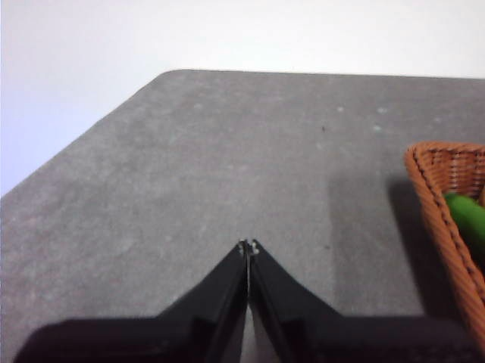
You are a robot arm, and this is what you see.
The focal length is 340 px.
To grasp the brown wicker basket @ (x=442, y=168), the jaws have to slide right.
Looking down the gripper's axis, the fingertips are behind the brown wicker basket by 19.3 centimetres.
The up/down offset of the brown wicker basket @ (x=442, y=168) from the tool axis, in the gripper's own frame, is 3.0 centimetres down.
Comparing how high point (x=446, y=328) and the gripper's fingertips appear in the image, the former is lower.
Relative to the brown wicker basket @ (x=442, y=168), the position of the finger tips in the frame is lower.
